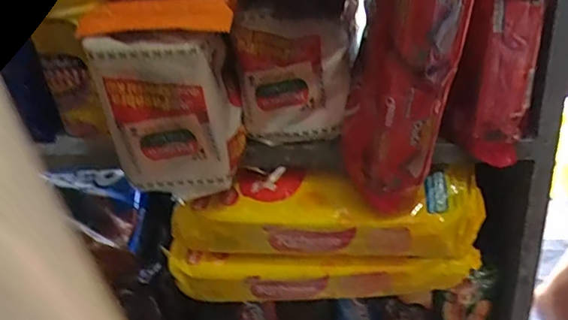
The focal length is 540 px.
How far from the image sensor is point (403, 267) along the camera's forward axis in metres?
0.395

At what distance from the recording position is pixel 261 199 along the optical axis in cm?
40.0

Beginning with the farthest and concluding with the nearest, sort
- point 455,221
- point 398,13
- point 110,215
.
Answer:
point 110,215 > point 455,221 > point 398,13

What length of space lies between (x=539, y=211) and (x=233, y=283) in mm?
237

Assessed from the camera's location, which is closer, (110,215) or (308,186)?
(308,186)

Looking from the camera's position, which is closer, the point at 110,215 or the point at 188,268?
the point at 188,268

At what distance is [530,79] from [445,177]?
0.087 meters

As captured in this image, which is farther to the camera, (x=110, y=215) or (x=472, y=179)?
(x=110, y=215)

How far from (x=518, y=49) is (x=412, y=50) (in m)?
0.084

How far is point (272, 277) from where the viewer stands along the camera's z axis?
418 millimetres

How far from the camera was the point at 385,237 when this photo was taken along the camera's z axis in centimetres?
38.1

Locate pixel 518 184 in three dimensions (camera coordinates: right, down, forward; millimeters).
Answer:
(169, 18, 387)

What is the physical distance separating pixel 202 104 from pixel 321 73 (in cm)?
9.0

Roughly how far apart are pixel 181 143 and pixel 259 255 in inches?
4.48

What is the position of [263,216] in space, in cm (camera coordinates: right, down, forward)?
(-1.5, 4.1, 38.8)

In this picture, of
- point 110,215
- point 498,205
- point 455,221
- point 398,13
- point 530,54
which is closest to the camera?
point 398,13

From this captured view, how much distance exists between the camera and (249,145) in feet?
1.304

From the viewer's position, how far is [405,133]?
12.50 inches

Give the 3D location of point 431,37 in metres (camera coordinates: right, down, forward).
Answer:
(0.078, -0.065, 0.283)

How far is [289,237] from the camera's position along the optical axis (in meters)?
0.393

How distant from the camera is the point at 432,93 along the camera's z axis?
299 millimetres

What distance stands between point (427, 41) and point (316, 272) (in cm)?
19.9

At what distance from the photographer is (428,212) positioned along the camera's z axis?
0.373m
